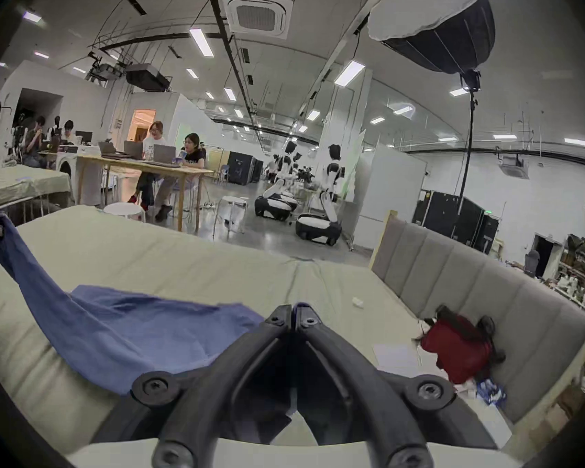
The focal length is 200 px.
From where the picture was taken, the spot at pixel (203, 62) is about 5.14m away.
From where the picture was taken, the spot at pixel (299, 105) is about 7.52m away.
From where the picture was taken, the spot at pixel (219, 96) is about 6.96m away.
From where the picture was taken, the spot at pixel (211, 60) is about 4.98m away.
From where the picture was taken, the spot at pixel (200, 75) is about 5.86m away.
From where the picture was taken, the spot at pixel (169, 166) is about 1.53m away.
